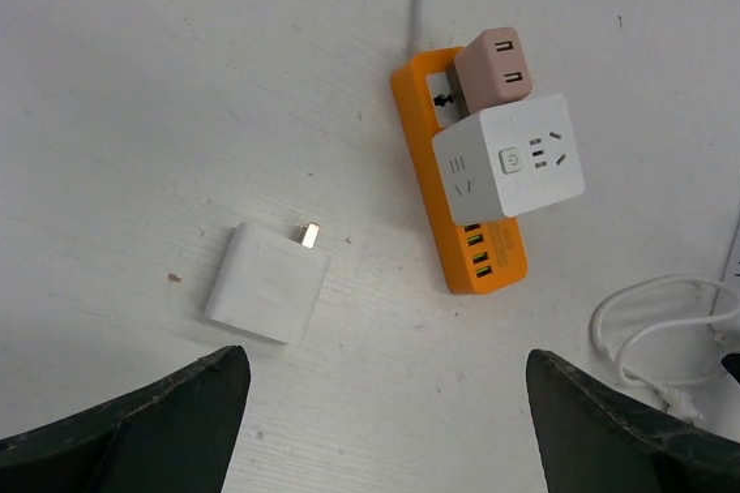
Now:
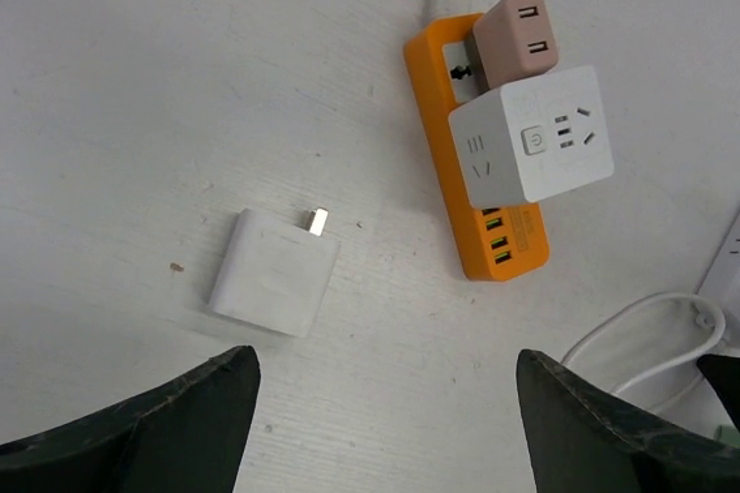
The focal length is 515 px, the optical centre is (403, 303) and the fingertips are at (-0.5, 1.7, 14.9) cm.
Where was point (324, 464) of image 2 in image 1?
[313, 471]
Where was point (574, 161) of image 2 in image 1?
[548, 179]
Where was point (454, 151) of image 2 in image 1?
[437, 171]
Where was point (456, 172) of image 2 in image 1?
[439, 191]
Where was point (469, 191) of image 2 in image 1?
[451, 208]
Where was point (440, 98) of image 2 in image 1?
[424, 123]
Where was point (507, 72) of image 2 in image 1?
[485, 99]
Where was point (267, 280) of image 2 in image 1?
[261, 290]
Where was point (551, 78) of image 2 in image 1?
[525, 105]
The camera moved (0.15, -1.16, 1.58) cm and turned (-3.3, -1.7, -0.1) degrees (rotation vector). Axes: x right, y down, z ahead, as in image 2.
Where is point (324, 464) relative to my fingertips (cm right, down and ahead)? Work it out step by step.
Match in image 1: (313, 471)
Lens distortion: small
Without the rotation = (313, 471) rotated by (3.3, 1.7, 0.1) degrees = (330, 438)
Disparity in y = 438 - 464 = -26 px
Pixels from centre = 438 - 303 = 135 px
Depth = (focal length * move down - pixels from centre * move ahead) / disparity = (515 * (-1.16) - 135 * 1.58) / (-26) = (-597.4 - 213.3) / (-26) = -810.7 / (-26) = 31.2 cm
Right of the camera = (x - centre x) * depth / focal length = (324 - 403) * 31.2 / 515 = -4.8 cm
Down from the camera = (y - centre y) * depth / focal length = (464 - 303) * 31.2 / 515 = 9.8 cm
Offset = (right, down, depth) - fingertips = (-4.8, 9.8, 31.2) - (-0.5, 1.7, 14.9) = (-4.3, 8.1, 16.3) cm
Between the fingers? no
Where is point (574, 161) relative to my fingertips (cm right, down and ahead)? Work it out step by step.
Match in image 1: (548, 179)
Lens distortion: small, but the point shifts too little to triangulate reliably
Depth by eye ≈ 26.2 cm
Right of the camera = (x - centre x) * depth / focal length = (574 - 403) * 26.2 / 515 = 8.7 cm
Down from the camera = (y - centre y) * depth / focal length = (161 - 303) * 26.2 / 515 = -7.2 cm
Offset = (right, down, depth) - fingertips = (8.7, -7.2, 26.2) - (-0.5, 1.7, 14.9) = (9.2, -8.9, 11.3) cm
Between the fingers? no
